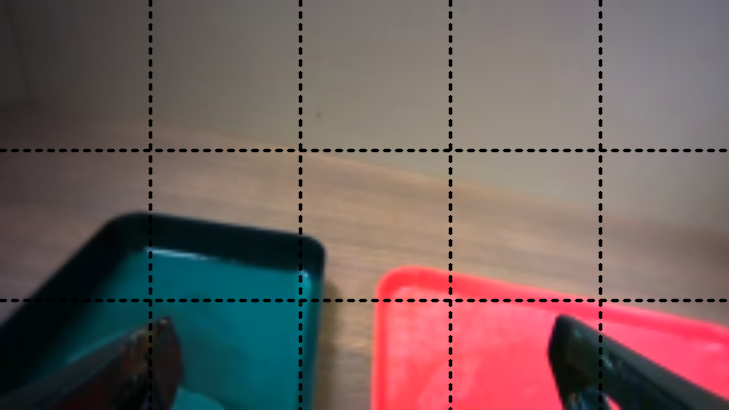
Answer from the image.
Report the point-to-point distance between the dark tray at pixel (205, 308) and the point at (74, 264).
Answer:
9.8 cm
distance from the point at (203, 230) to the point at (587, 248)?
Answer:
49.3 cm
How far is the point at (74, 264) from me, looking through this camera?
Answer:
27.1 cm
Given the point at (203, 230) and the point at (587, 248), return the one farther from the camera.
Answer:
the point at (587, 248)
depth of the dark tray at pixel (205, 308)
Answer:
29.9 cm
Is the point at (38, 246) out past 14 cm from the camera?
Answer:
yes
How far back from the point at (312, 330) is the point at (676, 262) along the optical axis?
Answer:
24.1 cm
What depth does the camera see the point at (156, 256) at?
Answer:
33.8 cm
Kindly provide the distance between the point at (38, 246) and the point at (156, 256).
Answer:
10.0 cm
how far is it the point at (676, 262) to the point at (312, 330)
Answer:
55.0 cm
